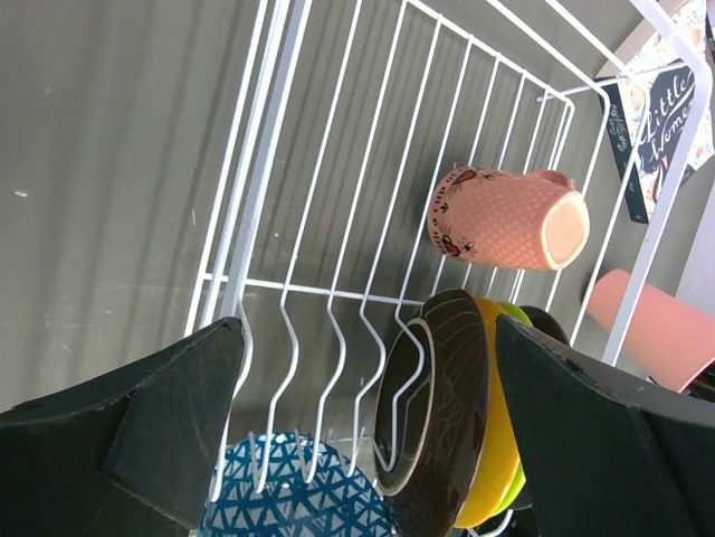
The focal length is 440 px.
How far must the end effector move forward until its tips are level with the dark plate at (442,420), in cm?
0.5 cm.
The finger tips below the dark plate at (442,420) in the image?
No.
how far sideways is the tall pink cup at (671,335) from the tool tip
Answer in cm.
Right: 28.3 cm.
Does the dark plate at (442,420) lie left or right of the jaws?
Right.
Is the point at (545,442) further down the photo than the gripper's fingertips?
Yes.
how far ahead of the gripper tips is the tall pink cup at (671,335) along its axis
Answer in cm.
13.2 cm.
